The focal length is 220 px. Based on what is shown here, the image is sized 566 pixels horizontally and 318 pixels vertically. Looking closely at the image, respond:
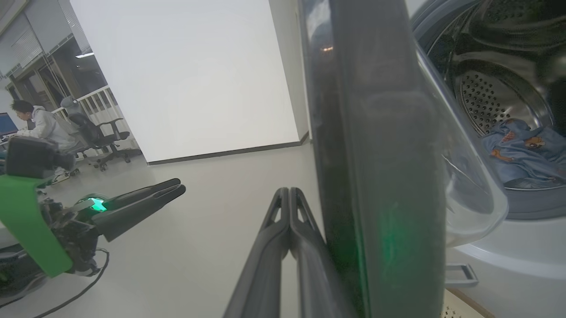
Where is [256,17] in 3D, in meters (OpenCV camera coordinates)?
(-0.201, -1.283, 1.728)

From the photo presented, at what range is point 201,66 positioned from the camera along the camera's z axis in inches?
69.09

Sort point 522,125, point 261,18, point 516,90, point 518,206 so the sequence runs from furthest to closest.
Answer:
point 261,18 > point 516,90 > point 522,125 > point 518,206

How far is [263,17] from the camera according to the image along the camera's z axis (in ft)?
5.635

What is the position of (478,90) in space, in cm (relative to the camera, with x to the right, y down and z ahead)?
(53.2, -23.3, 56.3)

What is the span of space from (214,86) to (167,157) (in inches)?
35.66

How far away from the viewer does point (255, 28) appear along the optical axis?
176.3 cm

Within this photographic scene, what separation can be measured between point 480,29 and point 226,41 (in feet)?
5.994

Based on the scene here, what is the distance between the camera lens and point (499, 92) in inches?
20.44

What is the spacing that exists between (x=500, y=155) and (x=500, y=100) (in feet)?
0.932

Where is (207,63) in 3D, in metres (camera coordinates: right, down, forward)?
(-0.601, -0.926, 1.765)

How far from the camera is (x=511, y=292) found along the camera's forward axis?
319mm

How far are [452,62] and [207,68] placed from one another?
1710 millimetres

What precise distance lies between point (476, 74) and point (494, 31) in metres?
0.107

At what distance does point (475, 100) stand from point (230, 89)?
1.719 meters

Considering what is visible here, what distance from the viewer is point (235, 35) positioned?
1.821 metres

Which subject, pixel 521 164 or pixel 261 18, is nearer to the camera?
pixel 521 164

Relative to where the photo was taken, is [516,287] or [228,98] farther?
[228,98]

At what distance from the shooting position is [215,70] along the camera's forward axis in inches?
70.95

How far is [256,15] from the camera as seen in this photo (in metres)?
1.722

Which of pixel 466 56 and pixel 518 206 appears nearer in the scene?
pixel 518 206

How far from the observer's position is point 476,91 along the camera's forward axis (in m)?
0.567

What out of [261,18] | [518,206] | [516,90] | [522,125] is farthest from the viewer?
[261,18]
